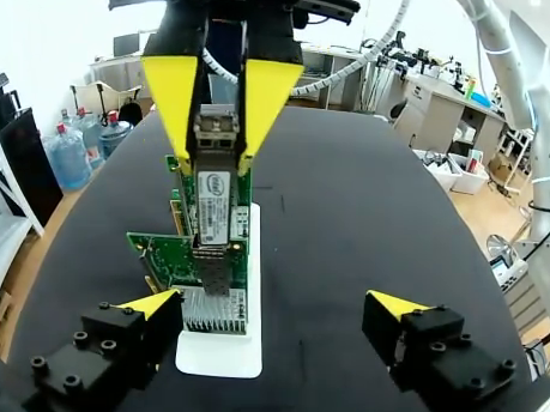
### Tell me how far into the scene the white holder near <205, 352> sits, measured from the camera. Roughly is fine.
Around 20 cm.

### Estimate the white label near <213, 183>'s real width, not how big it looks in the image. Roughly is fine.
Around 1 cm.

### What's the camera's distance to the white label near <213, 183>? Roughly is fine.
Around 9 cm.

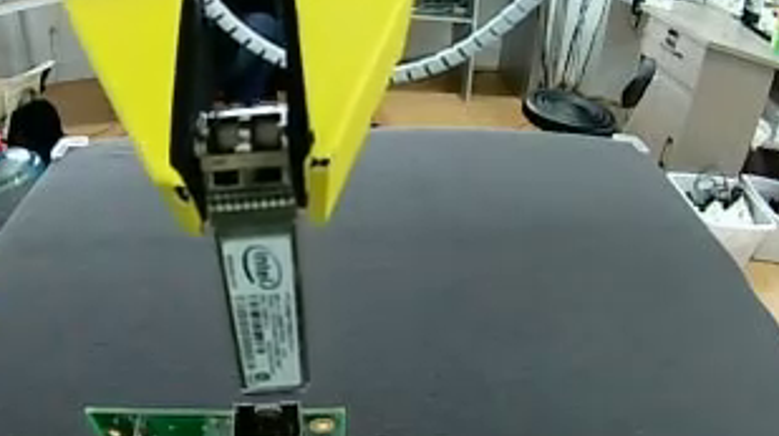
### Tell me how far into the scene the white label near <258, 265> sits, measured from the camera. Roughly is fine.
Around 11 cm.

